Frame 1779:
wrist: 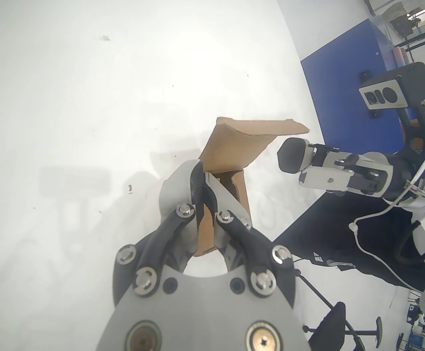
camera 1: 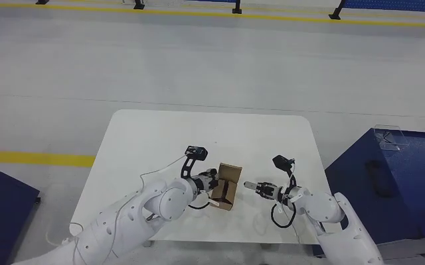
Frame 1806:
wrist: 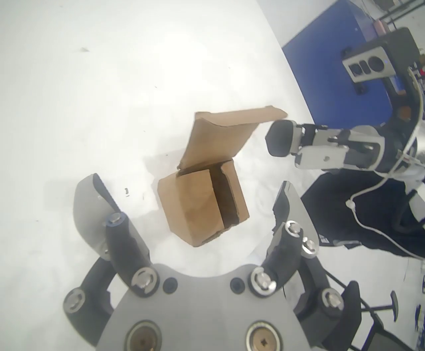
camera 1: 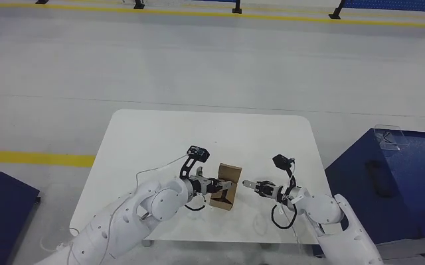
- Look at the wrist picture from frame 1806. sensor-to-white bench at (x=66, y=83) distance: 19.7 cm
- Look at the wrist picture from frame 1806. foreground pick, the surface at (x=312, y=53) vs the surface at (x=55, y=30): the surface at (x=55, y=30)
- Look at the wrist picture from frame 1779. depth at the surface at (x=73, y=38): 18.8 cm
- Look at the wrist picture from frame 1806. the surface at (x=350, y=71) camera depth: 17.4 cm
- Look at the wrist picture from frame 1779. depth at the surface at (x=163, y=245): 7.1 cm
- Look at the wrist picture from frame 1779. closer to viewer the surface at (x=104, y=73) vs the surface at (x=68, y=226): the surface at (x=68, y=226)
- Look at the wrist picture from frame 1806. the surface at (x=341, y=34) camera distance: 40.3 cm
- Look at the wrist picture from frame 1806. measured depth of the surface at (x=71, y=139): 19.5 cm
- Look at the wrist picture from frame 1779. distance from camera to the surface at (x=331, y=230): 63.2 cm
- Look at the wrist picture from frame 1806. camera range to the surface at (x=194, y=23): 30.3 cm
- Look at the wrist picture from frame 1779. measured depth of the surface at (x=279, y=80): 37.5 cm
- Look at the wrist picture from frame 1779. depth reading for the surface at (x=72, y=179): 18.1 cm
